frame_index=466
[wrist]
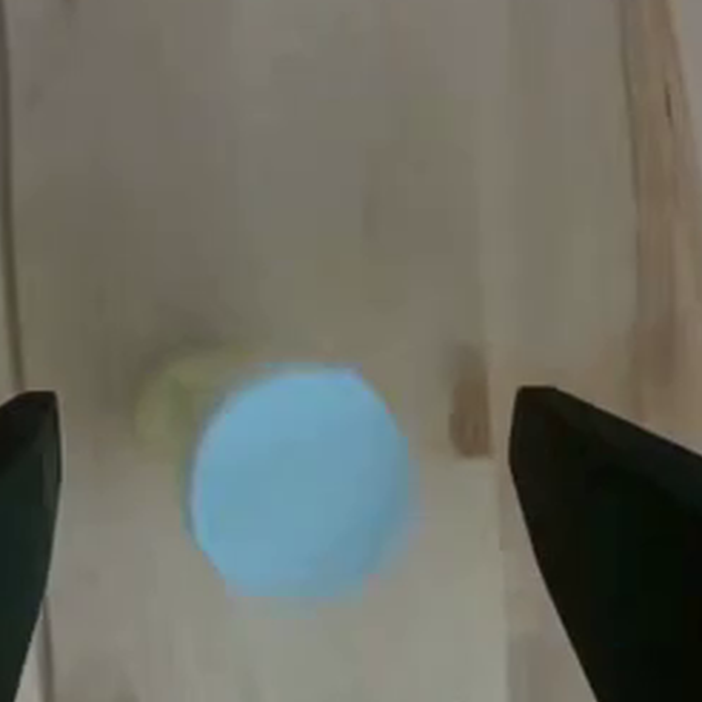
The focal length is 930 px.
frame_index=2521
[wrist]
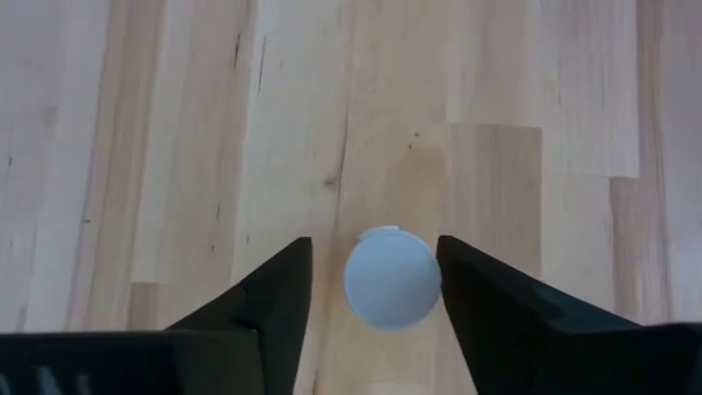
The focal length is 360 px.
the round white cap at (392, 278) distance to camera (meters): 0.09
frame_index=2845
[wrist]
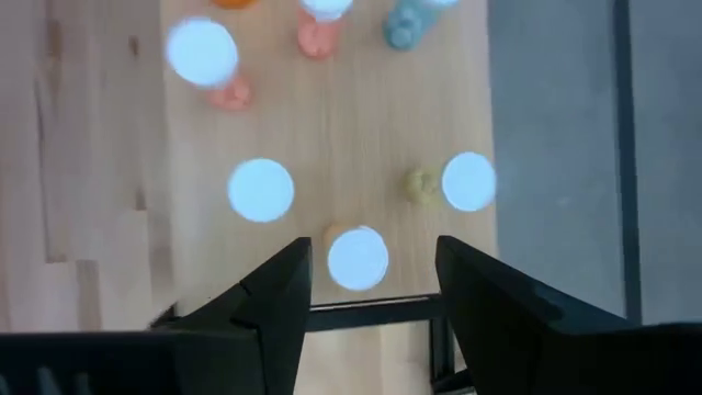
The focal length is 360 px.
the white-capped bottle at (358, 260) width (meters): 0.03
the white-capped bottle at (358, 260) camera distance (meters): 0.15
